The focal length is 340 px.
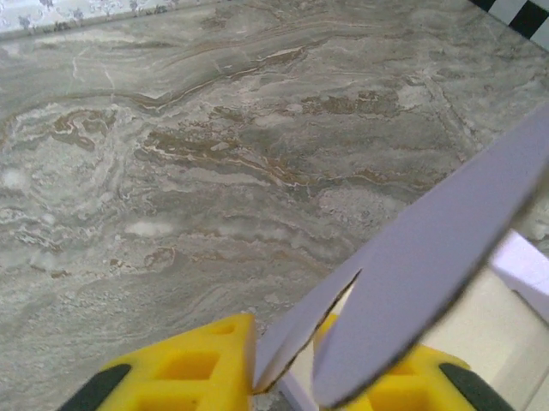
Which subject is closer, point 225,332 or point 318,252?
point 225,332

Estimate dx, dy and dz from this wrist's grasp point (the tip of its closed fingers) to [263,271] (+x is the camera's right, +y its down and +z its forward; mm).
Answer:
(-12, 12, 153)

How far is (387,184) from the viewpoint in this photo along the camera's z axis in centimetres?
31.0

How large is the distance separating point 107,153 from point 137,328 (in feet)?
0.484

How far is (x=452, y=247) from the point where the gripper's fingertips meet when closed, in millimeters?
54

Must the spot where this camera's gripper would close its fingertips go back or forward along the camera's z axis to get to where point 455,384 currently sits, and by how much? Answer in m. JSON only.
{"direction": "back", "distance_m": 0.037}

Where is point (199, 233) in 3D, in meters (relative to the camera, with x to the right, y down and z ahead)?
(-0.060, 0.021, 0.253)

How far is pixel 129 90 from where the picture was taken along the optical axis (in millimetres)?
320

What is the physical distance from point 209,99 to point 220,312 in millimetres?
207

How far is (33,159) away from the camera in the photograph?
0.864 ft

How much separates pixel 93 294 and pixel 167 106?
0.182 meters

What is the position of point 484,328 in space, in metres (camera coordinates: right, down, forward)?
(0.154, 0.092, 0.249)

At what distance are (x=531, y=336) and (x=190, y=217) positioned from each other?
27.4 cm

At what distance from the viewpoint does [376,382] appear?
5.6cm

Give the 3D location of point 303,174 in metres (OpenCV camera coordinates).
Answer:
(0.022, -0.028, 0.300)

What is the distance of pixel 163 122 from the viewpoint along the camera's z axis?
12.03 inches

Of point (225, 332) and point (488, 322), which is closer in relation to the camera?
point (225, 332)

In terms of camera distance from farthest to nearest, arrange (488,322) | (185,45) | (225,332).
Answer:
(185,45) > (488,322) > (225,332)

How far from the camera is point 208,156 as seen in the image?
29.3 cm

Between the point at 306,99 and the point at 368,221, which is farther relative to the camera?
the point at 306,99

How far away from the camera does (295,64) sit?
0.384 metres

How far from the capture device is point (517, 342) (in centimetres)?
24.8

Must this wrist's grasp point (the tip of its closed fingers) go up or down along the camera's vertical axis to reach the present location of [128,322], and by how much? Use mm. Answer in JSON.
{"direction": "down", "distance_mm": 39}

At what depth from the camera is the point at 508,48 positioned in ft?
1.601

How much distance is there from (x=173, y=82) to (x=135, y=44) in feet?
0.235

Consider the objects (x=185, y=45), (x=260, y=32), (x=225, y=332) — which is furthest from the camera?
(x=260, y=32)

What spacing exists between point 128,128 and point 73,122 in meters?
0.046
